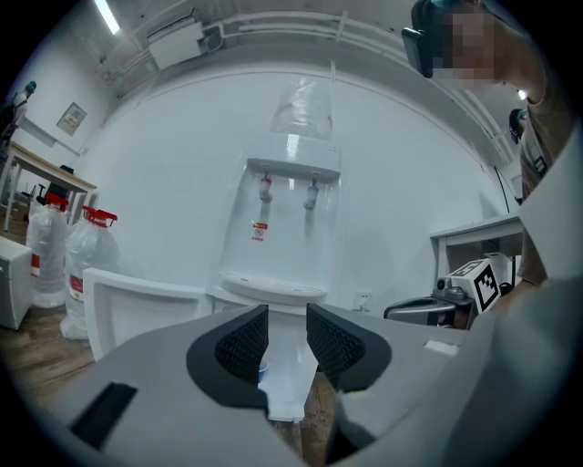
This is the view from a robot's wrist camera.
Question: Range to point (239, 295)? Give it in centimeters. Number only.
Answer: 26.7

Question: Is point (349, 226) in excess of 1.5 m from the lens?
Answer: No

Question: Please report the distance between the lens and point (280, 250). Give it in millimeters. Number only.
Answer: 324

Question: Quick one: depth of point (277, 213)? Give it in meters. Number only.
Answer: 0.342

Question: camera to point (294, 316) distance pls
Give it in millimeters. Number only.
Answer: 306

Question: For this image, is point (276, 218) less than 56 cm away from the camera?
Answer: Yes

